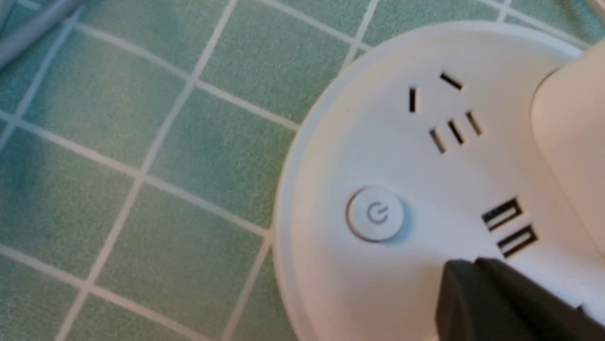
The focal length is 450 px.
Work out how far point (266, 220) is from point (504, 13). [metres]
The distance from point (266, 220) to point (504, 13) is 0.121 m.
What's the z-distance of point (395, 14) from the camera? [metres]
Seen from the camera, point (395, 14) lies at a depth of 0.173 m.
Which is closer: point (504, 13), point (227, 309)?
Of point (504, 13) and point (227, 309), the shallower in depth is point (227, 309).
